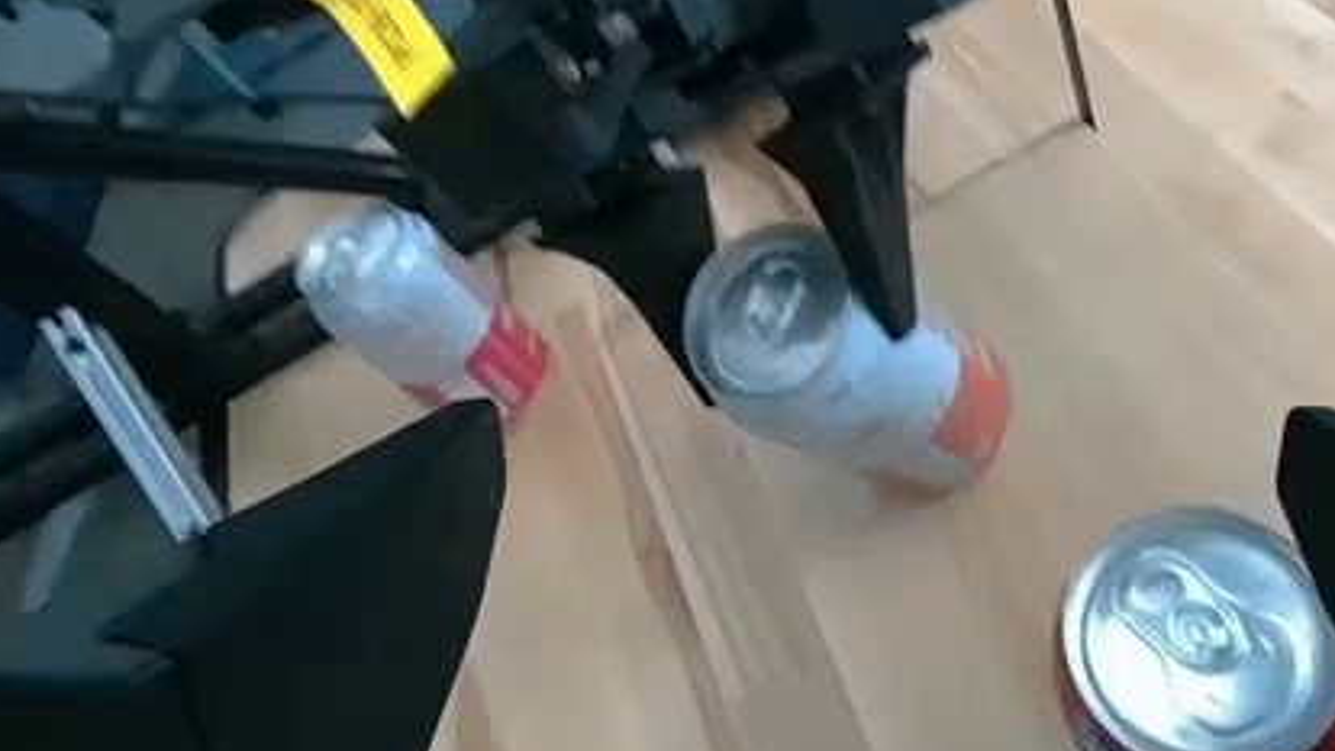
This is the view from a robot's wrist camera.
1. how long is the plain silver-topped can at (x=401, y=301) actually, not in the image
roughly 5.1 in
2. Does the plain silver-topped can at (x=401, y=301) have a width larger than 1 in?
yes
3. Quick one: depth of the plain silver-topped can at (x=401, y=301)?
roughly 18.4 in
